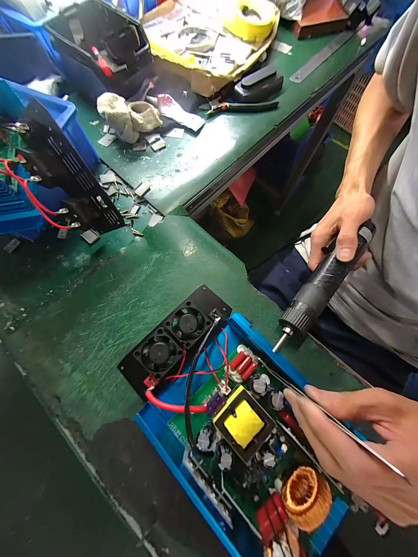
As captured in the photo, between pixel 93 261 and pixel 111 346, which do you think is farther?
pixel 93 261

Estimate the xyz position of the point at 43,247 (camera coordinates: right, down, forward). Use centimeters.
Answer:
(-24.9, -4.7, 27.8)

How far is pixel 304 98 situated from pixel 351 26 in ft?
0.878

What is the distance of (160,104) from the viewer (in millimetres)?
352

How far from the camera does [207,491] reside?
16.7 centimetres

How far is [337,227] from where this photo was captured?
0.254m

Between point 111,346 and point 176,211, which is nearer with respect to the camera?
point 111,346

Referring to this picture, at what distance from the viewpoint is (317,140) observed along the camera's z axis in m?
0.828

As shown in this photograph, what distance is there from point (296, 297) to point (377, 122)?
0.292m

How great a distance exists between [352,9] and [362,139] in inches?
16.38

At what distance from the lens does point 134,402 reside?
22.0cm

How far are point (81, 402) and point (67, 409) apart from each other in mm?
16

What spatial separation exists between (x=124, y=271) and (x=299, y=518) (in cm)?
30.9

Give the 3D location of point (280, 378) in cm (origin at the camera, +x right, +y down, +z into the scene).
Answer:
(7.4, 10.4, 19.2)

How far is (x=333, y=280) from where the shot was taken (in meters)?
0.227

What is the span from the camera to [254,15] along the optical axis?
0.412 m

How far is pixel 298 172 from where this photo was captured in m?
0.965

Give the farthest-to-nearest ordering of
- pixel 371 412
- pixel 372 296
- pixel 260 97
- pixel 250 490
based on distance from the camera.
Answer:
1. pixel 260 97
2. pixel 372 296
3. pixel 250 490
4. pixel 371 412

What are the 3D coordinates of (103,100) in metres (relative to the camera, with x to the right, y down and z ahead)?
(-0.167, -0.283, 0.293)

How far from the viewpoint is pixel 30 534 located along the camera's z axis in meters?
0.249

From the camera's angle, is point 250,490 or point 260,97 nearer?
point 250,490

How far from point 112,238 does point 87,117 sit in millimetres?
267

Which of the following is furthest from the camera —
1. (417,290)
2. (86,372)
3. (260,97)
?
(260,97)
